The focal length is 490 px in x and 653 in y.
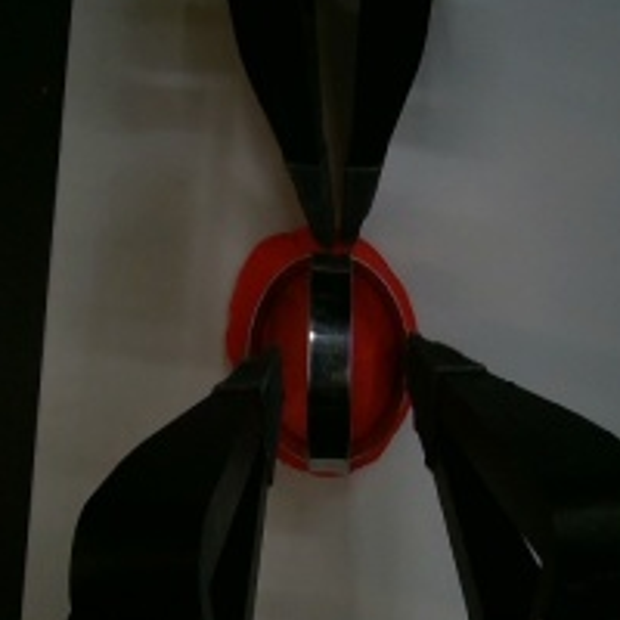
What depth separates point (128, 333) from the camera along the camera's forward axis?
0.206 meters

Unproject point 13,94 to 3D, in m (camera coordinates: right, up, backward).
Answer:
(-0.128, 0.070, -0.209)

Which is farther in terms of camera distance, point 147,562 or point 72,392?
point 72,392

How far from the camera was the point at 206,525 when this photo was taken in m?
0.073

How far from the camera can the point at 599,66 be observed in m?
0.206

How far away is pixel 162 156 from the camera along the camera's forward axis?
0.208m

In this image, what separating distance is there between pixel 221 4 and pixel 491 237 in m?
0.139

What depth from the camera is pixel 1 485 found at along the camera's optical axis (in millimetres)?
203

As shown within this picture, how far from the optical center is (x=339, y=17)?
208 mm

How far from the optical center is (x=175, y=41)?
21.0 cm

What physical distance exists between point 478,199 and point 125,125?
0.154m

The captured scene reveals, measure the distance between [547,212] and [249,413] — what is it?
160 millimetres

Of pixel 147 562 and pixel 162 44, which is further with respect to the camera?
pixel 162 44

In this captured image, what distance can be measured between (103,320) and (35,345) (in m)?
0.029

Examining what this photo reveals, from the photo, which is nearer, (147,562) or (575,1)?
(147,562)

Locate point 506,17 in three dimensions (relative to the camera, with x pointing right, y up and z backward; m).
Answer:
(0.086, 0.096, -0.208)

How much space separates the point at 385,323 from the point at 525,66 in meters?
0.113

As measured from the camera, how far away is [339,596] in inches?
7.92

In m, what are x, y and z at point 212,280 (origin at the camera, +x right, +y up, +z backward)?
(-0.041, 0.009, -0.206)

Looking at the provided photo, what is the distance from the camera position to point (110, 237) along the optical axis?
0.681 feet

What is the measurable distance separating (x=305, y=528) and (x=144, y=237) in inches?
4.51
